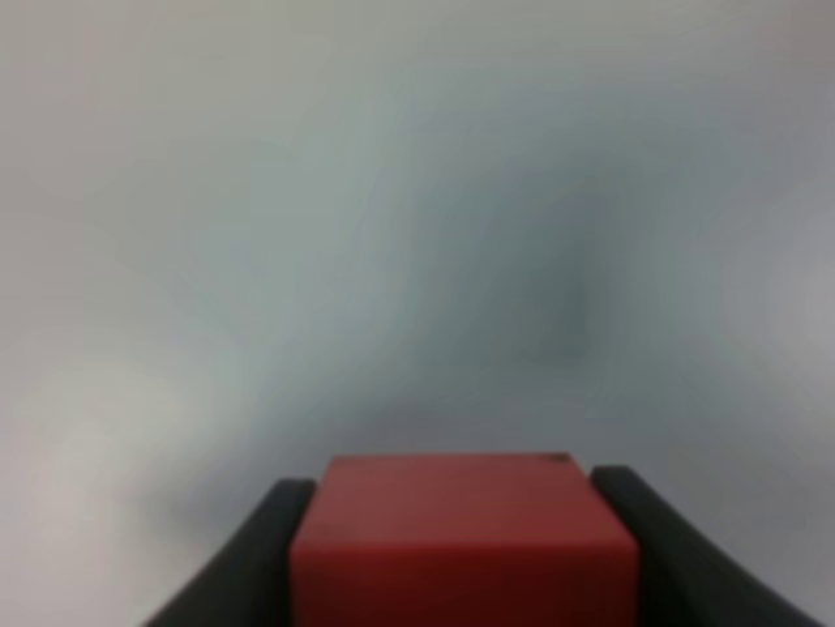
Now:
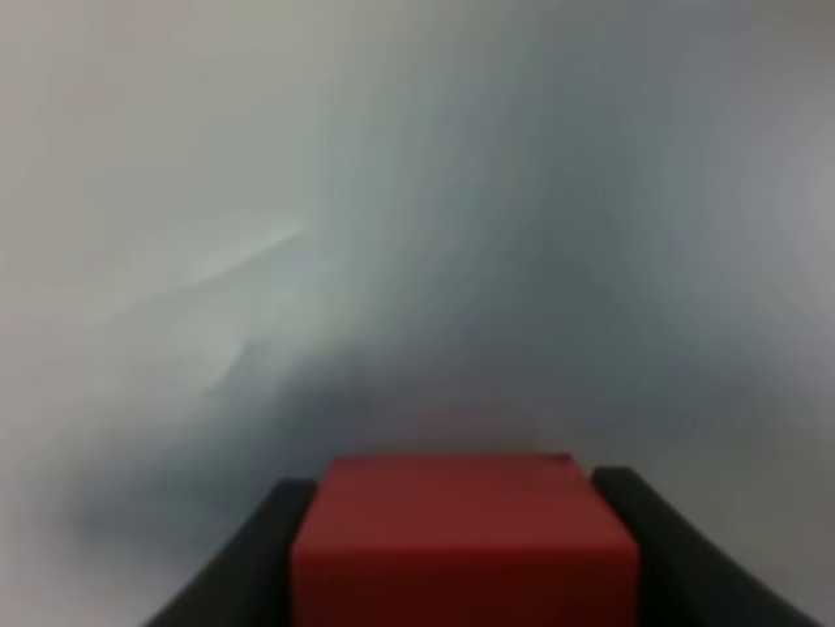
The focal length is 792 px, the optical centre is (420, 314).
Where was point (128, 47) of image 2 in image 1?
out of view
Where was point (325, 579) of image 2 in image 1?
moved
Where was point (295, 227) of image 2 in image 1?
out of view
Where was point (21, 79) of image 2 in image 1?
out of view
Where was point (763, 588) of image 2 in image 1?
on the gripper
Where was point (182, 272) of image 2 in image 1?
out of view
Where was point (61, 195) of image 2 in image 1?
out of view
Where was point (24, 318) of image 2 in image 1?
out of view
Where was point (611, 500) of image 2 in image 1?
on the gripper
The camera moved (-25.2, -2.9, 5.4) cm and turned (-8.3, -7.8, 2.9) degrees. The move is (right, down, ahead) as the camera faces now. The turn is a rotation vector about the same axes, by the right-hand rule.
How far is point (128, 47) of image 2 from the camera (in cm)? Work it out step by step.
In image 1: out of view, so can't triangulate
Estimated depth: about 12.7 cm
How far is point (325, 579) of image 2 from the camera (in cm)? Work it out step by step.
In image 1: it moved, so can't triangulate
Estimated depth: about 9.8 cm
